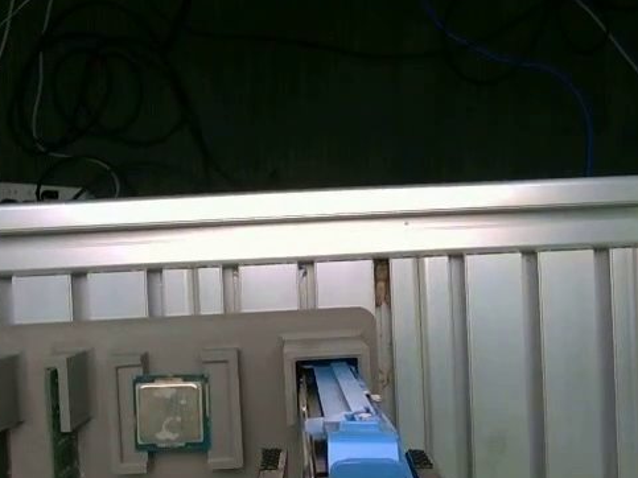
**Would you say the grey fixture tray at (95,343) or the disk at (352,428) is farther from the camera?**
the grey fixture tray

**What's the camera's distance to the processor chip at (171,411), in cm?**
24.8 centimetres

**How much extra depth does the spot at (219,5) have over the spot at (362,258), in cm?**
84.5 centimetres

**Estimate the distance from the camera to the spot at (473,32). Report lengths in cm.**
112.8 centimetres

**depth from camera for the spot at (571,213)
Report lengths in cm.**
28.0 centimetres

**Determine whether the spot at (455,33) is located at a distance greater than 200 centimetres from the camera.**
no

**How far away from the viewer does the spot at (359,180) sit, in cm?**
110.9 centimetres

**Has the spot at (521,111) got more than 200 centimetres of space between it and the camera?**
no

